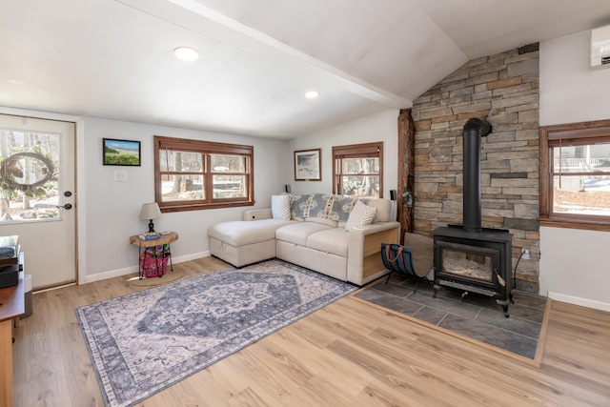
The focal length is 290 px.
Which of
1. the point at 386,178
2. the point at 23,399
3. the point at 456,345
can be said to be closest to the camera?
the point at 23,399

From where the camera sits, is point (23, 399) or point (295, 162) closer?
point (23, 399)

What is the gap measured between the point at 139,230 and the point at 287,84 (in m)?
2.82

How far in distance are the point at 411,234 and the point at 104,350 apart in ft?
11.1

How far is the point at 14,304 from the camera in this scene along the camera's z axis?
150 centimetres

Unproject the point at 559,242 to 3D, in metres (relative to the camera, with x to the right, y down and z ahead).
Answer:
(2.56, 0.39, 2.89)

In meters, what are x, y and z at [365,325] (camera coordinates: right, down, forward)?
(0.52, 1.06, 2.50)

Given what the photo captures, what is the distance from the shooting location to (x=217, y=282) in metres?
3.52

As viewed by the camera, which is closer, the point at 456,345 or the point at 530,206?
the point at 456,345

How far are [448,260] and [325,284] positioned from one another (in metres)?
1.38

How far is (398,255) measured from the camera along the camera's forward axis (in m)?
3.12

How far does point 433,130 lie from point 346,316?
2.56 metres

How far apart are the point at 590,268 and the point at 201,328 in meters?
3.65

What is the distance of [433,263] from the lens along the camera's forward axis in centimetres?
326

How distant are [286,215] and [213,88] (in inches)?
99.2

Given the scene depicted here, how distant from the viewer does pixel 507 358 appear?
2.02 meters

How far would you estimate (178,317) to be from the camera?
266 centimetres

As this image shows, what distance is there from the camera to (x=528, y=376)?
183 cm

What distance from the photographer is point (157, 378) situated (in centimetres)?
185

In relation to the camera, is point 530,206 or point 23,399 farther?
point 530,206

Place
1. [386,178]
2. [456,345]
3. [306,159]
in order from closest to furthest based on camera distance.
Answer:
1. [456,345]
2. [386,178]
3. [306,159]

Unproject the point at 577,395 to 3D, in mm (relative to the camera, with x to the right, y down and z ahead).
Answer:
(1583, 1115, 1675)

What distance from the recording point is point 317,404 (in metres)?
1.63
